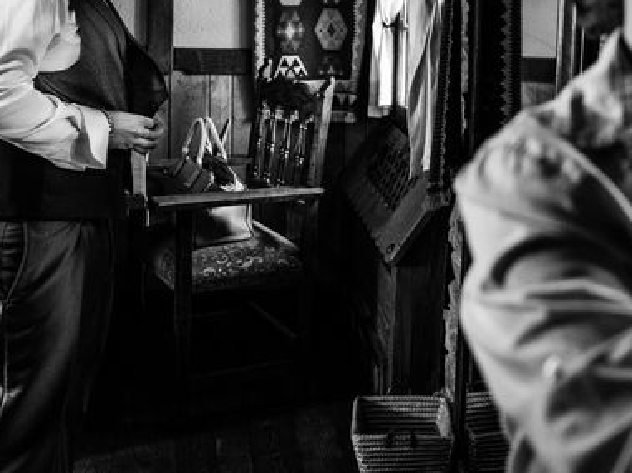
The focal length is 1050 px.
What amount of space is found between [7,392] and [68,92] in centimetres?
65

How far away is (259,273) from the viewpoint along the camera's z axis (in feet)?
12.6

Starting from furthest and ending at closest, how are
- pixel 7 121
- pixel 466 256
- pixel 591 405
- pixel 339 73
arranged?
pixel 339 73 → pixel 466 256 → pixel 7 121 → pixel 591 405

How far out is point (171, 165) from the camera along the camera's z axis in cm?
399

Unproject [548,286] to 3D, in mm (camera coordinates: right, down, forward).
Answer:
(162, 35, 730)

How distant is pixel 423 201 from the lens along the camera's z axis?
3.22 meters

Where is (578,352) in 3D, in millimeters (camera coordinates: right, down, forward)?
(177, 78, 709)

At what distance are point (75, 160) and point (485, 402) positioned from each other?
4.37ft

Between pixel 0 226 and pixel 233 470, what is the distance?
1.37 metres

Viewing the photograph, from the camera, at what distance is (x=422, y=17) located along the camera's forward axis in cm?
338

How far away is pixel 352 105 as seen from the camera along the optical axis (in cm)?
455

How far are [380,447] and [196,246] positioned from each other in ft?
4.18

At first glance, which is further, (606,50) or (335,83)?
(335,83)

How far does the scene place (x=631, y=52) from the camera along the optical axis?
2.82ft

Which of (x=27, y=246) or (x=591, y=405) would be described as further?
(x=27, y=246)

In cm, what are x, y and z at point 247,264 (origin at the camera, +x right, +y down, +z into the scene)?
(-25, 10, 385)

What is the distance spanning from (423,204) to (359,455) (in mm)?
784

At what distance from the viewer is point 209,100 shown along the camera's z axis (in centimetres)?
458

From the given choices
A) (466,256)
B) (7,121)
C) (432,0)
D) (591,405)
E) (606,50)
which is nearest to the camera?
(591,405)

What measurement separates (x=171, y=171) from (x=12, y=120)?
5.30 feet

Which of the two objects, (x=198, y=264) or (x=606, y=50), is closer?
(x=606, y=50)

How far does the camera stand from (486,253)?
790 mm

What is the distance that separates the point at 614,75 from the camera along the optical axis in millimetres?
840
